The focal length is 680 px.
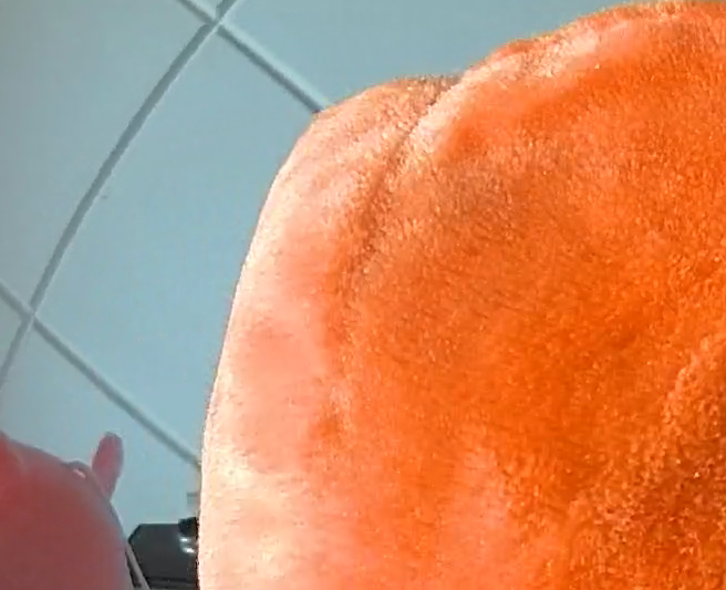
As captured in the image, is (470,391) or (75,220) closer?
(470,391)

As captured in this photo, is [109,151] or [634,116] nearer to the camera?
[634,116]

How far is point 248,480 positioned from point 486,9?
0.685 metres

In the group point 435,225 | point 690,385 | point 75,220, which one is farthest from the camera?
point 75,220

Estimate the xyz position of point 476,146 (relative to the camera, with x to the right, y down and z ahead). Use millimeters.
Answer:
(12, -18, 79)

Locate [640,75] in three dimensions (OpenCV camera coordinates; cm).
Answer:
(2.9, -2.6, 7.1)

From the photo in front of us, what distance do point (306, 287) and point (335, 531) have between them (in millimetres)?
29

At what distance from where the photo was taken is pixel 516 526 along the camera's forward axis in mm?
57

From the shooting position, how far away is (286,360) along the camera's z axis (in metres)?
0.081

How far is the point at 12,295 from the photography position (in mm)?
857

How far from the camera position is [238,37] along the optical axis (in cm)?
72.7

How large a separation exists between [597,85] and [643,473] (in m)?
0.045

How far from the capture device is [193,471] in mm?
862

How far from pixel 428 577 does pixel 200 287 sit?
76.6cm

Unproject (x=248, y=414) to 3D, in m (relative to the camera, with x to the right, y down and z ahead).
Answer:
(-0.014, 0.014, 0.082)

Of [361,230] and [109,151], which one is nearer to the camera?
[361,230]

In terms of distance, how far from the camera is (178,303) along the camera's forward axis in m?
0.810

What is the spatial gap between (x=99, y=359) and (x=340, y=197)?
2.766 feet

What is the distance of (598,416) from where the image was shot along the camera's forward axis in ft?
0.190

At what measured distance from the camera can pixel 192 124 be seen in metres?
0.759

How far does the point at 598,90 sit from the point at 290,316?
4.4 centimetres

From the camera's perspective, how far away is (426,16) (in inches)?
26.90

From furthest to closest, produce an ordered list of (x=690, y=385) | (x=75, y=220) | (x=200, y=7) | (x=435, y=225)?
1. (x=75, y=220)
2. (x=200, y=7)
3. (x=435, y=225)
4. (x=690, y=385)
